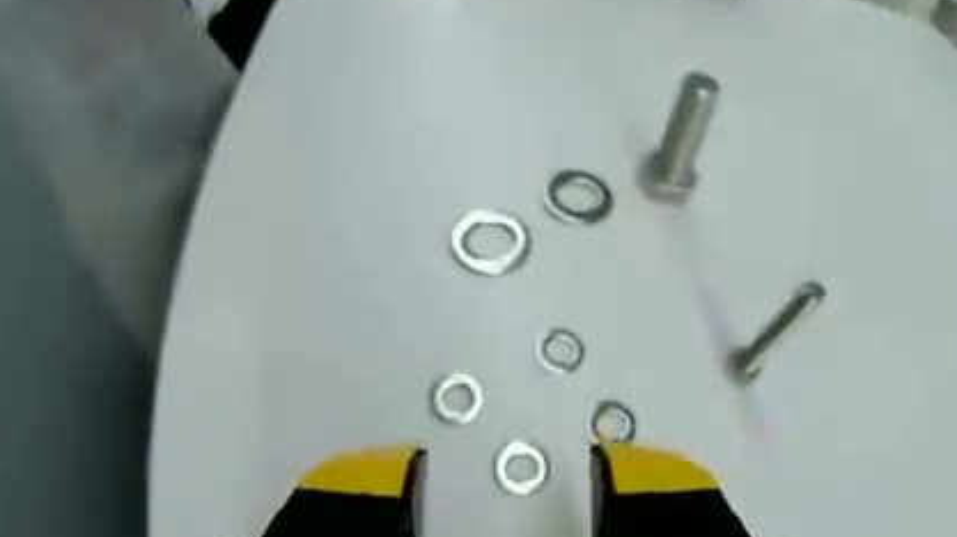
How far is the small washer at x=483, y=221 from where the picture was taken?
The small washer at x=483, y=221 is at a depth of 22.1 centimeters.
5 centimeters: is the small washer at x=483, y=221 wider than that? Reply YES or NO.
NO
